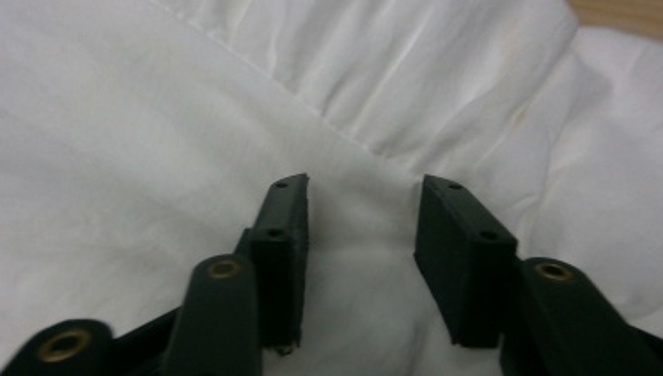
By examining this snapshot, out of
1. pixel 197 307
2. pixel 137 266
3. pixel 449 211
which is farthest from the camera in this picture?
pixel 137 266

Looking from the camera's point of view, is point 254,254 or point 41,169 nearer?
point 254,254

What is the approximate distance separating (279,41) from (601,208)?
0.13 m

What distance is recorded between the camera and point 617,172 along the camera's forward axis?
12.1 centimetres

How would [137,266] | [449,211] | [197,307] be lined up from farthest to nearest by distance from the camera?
[137,266]
[449,211]
[197,307]

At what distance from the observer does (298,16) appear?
0.15 meters

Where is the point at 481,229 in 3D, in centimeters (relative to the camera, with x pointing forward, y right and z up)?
(7.5, 2.9, -0.8)

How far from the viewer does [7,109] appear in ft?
0.55

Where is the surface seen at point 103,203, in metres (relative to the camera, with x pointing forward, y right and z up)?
(0.139, -0.083, -0.006)

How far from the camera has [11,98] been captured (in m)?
0.17

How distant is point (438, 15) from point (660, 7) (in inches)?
5.80

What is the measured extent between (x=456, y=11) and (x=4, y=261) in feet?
0.59

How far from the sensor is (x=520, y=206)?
12.2 cm

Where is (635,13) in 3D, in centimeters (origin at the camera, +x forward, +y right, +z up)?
(20.3, 15.8, 9.1)

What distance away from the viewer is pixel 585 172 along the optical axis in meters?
0.12

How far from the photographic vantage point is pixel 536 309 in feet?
0.20

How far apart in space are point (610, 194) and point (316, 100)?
10.2cm

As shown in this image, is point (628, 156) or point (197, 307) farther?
point (628, 156)

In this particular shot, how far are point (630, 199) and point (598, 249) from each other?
0.02 metres

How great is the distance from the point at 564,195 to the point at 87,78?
194 millimetres

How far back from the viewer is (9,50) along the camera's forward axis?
0.18 metres

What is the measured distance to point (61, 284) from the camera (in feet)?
0.38

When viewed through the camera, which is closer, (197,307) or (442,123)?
(197,307)
